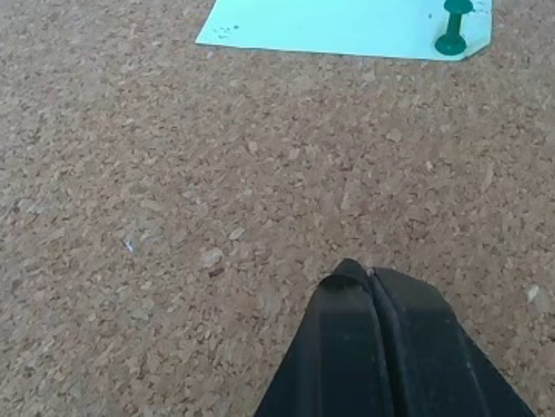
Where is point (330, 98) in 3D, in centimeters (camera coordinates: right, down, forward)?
(1.3, -2.6, 14.7)

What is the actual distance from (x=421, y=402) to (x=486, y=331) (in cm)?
4.3

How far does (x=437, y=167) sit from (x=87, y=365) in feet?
0.255

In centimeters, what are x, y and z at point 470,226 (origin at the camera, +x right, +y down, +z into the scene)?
(3.7, 0.4, 11.7)

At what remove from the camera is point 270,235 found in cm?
12.1

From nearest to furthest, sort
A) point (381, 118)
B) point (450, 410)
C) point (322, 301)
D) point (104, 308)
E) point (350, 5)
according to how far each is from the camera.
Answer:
point (450, 410) → point (322, 301) → point (104, 308) → point (381, 118) → point (350, 5)

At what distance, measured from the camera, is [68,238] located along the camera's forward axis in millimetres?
127

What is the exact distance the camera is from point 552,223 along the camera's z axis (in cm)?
11.5

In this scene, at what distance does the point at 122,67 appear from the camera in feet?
0.542

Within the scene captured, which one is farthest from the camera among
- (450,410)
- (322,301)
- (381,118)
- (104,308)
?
(381,118)

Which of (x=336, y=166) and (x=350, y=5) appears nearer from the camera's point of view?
(x=336, y=166)

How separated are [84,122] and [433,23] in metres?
0.092

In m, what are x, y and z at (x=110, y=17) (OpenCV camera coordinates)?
(-0.047, -0.054, 0.182)

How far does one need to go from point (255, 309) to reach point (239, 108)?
57 mm

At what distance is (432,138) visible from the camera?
0.134 m

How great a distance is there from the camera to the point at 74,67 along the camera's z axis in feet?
0.550

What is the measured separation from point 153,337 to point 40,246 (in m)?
0.034

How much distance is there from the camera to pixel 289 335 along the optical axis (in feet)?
0.346

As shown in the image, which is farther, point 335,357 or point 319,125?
point 319,125

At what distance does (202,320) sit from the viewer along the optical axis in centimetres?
11.0

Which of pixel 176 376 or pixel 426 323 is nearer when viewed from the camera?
pixel 426 323

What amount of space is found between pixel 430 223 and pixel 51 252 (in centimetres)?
7.5

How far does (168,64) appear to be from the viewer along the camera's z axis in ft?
0.537
